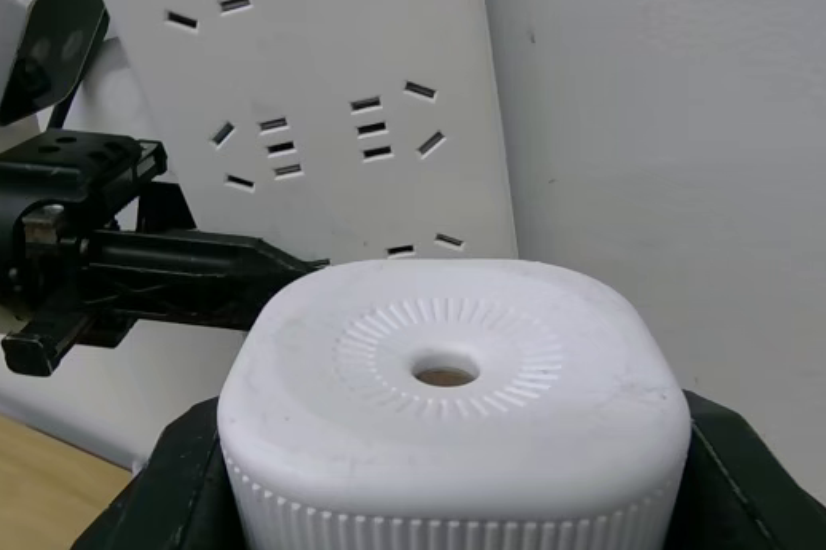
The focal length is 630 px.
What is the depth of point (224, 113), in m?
0.16
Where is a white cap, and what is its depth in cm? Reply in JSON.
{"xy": [463, 536], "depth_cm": 6.2}
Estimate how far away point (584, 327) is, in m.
0.09
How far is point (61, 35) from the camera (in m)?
0.16
